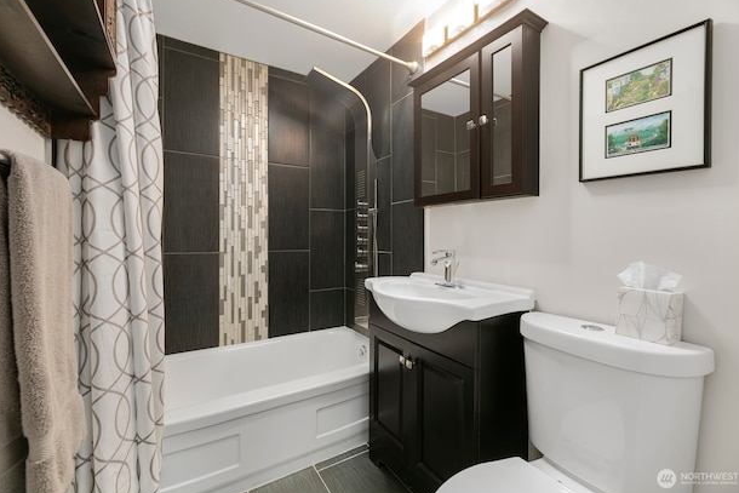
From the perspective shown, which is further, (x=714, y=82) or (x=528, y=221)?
(x=528, y=221)

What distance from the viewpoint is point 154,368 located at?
1193 millimetres

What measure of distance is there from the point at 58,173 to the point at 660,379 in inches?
57.0

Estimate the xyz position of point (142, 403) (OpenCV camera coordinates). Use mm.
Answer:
(-790, 546, 1104)

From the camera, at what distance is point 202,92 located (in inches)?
81.7

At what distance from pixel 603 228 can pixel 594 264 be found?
12cm

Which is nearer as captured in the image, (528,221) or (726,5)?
(726,5)

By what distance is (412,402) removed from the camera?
139 centimetres

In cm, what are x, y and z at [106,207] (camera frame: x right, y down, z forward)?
(-86, -13, 102)

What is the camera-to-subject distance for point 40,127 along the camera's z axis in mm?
880

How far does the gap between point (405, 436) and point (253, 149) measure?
2009mm

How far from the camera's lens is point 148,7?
47.2 inches

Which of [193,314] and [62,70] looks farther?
[193,314]

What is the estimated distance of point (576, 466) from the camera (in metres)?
0.94

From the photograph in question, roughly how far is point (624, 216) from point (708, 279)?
26cm

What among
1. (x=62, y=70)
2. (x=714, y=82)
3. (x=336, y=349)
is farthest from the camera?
(x=336, y=349)

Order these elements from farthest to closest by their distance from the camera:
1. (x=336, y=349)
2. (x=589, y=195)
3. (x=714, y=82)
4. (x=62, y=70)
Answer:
(x=336, y=349), (x=589, y=195), (x=714, y=82), (x=62, y=70)

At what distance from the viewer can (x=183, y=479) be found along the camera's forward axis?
135 cm

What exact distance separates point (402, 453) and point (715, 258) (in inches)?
51.6

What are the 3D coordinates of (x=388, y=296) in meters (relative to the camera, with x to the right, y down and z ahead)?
(0.07, 0.20, 1.27)

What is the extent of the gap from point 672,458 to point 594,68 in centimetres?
114

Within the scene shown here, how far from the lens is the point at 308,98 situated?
2.49 meters

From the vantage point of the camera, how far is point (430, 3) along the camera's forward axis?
5.49ft
